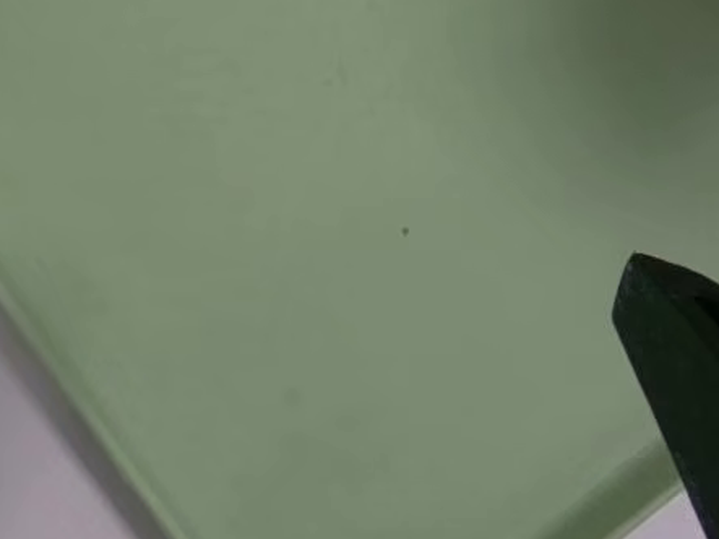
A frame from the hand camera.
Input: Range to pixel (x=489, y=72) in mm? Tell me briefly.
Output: From the lens, pixel (x=489, y=72) is about 268mm away.
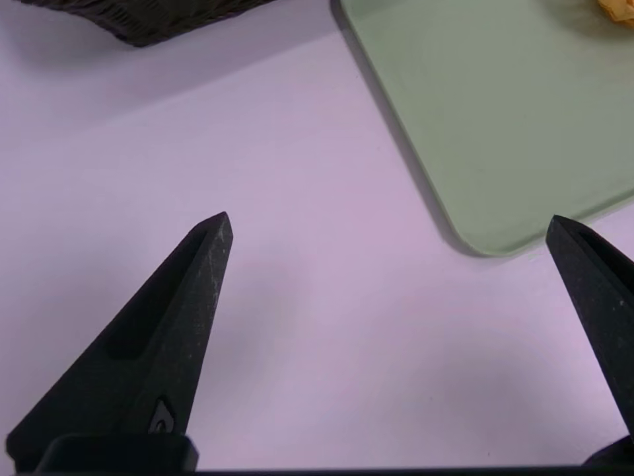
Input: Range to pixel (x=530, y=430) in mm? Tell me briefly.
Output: From the lens, pixel (x=530, y=430) is about 271mm away.
